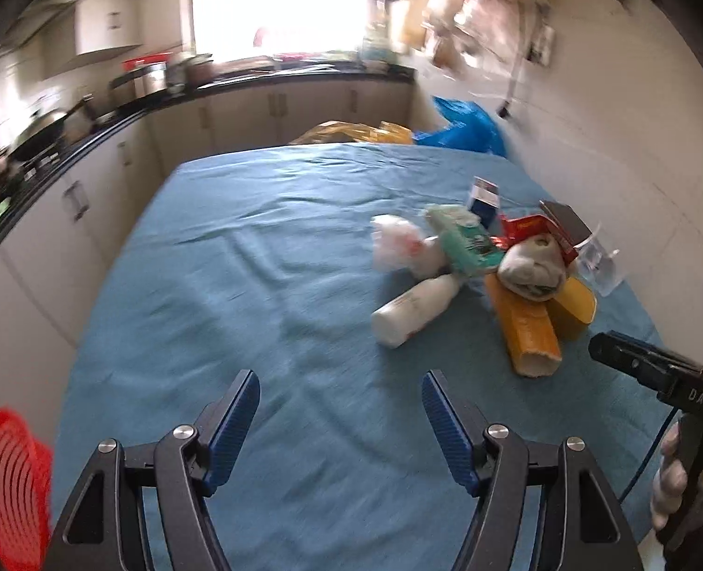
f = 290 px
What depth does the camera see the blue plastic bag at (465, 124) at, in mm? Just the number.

731

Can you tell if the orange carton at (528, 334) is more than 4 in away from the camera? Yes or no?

yes

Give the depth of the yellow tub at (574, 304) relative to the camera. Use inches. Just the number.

8.2

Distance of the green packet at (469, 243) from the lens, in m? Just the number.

0.215

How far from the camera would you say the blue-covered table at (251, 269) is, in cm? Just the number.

25.4

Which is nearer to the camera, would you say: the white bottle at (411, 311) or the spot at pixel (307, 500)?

spot at pixel (307, 500)

